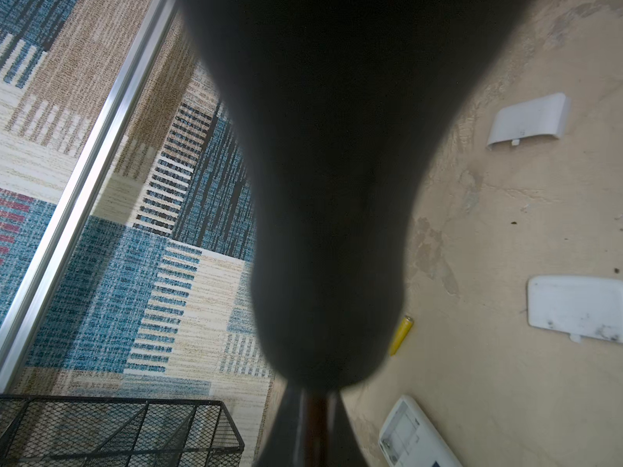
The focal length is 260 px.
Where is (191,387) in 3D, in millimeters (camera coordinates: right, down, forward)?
(-213, 256, 474)

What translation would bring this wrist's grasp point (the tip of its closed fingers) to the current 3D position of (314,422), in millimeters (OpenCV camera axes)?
(2, -3, -28)

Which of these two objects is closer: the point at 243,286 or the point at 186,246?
the point at 186,246

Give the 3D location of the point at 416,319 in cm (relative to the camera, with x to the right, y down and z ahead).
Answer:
(10.8, 8.2, 27.2)

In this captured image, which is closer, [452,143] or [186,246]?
[452,143]

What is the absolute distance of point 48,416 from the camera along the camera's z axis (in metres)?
0.382

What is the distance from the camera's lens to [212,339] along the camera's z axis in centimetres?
49.7

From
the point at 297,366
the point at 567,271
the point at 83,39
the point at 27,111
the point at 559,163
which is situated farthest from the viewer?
the point at 83,39

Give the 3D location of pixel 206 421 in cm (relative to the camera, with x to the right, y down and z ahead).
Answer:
(-17.2, 28.9, 43.9)

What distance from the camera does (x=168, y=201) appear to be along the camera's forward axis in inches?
19.06

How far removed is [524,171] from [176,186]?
0.514m

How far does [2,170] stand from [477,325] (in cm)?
62.6

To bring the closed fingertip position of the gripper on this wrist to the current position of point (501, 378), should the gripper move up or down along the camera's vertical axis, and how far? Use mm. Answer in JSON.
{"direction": "down", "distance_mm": 52}

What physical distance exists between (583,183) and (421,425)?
0.701 feet

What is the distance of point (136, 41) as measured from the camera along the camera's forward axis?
41.2 cm

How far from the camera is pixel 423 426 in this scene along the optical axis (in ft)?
0.724

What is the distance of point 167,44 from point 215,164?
0.235 meters

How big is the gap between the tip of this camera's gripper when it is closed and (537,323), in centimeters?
18.3

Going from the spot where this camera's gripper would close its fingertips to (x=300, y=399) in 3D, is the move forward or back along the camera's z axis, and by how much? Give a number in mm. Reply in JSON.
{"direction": "back", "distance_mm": 22}

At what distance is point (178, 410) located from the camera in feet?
1.377

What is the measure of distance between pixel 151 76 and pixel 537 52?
0.583m

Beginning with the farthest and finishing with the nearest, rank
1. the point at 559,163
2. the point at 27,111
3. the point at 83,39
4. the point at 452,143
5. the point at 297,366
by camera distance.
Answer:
the point at 83,39 → the point at 27,111 → the point at 452,143 → the point at 559,163 → the point at 297,366

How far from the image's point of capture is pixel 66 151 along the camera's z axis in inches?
16.25

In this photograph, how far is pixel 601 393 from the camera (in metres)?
0.155

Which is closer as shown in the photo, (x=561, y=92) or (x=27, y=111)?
(x=561, y=92)

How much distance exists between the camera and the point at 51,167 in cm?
40.2

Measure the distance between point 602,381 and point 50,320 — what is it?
60.8 centimetres
